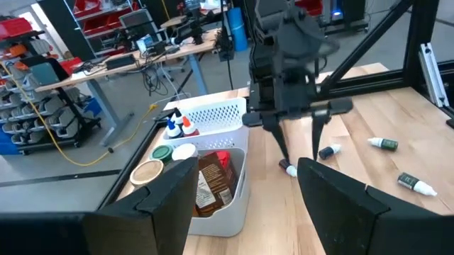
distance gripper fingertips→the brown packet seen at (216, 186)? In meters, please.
0.275
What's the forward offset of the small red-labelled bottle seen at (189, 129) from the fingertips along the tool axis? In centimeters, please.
37.7
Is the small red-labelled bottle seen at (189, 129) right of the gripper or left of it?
left
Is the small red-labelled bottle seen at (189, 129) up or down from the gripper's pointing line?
down
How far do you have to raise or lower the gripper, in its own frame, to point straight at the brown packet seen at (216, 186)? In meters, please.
down by 0.159
